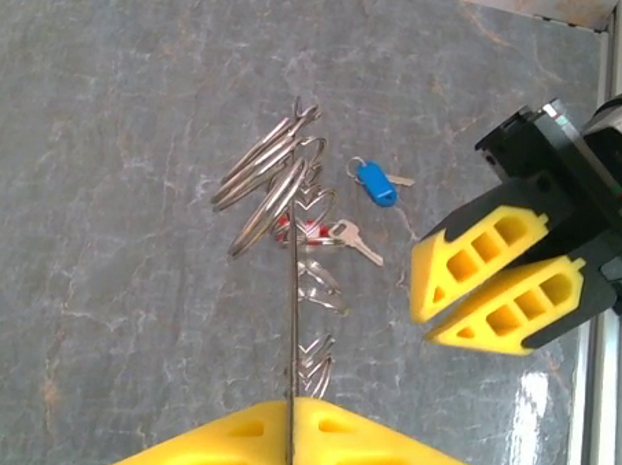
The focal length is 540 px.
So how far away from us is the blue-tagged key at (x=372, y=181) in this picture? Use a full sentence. The blue-tagged key at (x=372, y=181) is at a depth of 48.7 cm.
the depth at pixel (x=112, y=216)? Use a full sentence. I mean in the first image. As far as I can tell, pixel (x=112, y=216) is 45.7 cm from the camera.
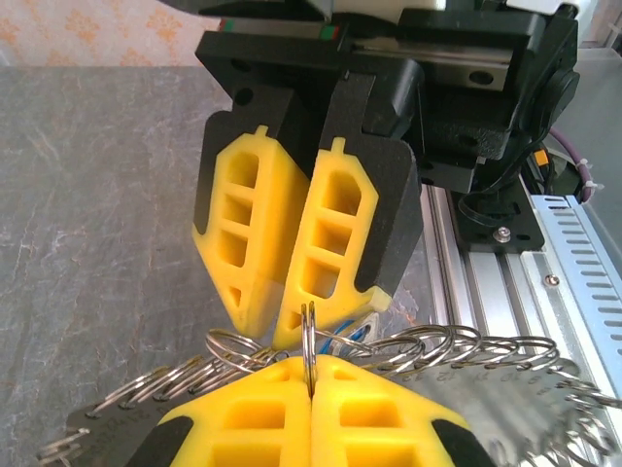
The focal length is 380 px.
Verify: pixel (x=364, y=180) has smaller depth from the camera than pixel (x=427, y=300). yes
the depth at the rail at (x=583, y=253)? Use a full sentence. The distance from the camera to the rail at (x=583, y=253) is 31.6 cm.
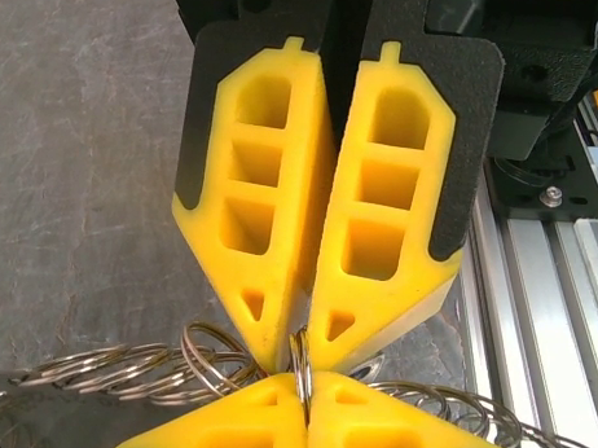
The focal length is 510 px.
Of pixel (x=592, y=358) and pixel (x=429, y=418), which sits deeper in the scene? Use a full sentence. Of pixel (x=592, y=358) and pixel (x=429, y=418), the one farther from the camera is pixel (x=592, y=358).
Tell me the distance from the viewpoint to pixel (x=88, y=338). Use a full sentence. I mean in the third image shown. The z-distance from the camera to pixel (x=88, y=338) is 27.9 cm.
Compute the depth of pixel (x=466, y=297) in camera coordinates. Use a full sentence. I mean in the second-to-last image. Relative to the camera, pixel (x=466, y=297) sits at a depth of 29.7 cm.
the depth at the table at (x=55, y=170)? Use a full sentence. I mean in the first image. The camera sees the table at (x=55, y=170) at a depth of 47.7 cm.
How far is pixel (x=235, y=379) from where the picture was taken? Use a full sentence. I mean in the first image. The depth of pixel (x=235, y=379) is 39.5 cm.
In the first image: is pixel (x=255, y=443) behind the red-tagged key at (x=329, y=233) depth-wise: no
